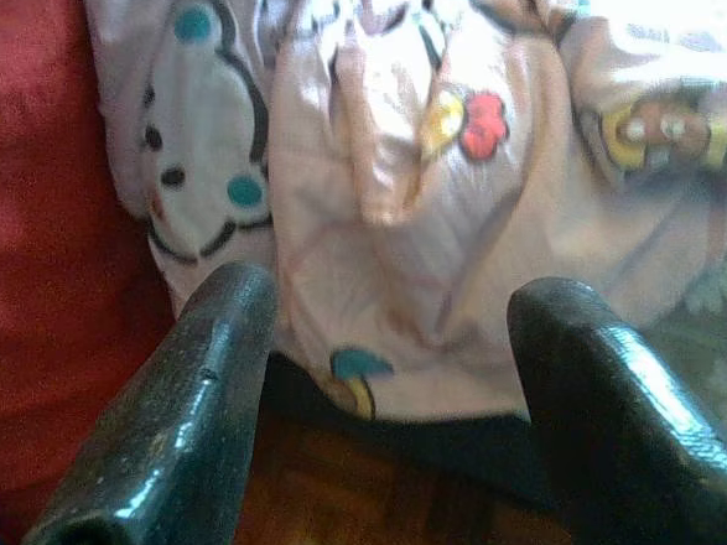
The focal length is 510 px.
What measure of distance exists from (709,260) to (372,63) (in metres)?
0.24

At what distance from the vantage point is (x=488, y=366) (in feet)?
1.12

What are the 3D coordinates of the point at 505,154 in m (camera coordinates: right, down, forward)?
(0.084, -0.070, 0.299)

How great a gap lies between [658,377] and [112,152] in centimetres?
40.5

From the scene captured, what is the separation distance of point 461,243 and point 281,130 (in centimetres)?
14.0

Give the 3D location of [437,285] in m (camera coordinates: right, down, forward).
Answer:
(0.046, 0.008, 0.312)

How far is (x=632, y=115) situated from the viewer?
0.906 feet

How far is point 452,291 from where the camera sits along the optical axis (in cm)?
31.9

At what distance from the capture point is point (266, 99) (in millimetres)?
339

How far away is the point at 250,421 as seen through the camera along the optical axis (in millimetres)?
80

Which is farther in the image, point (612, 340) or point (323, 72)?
point (323, 72)

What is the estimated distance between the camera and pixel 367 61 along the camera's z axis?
1.102 feet

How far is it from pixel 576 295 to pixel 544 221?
0.22m

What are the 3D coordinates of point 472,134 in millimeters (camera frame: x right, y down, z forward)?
(64, -82, 296)

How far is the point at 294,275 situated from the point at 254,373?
10.55 inches

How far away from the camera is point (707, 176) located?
0.29 metres

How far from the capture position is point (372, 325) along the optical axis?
0.36 metres

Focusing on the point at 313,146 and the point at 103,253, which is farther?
the point at 103,253

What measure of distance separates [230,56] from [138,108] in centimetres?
7.9

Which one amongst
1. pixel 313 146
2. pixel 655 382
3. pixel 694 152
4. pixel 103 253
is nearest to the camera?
pixel 655 382

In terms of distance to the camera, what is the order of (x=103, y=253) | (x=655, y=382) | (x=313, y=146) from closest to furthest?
(x=655, y=382) → (x=313, y=146) → (x=103, y=253)

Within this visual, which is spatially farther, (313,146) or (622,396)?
(313,146)

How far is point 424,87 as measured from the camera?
0.33 meters
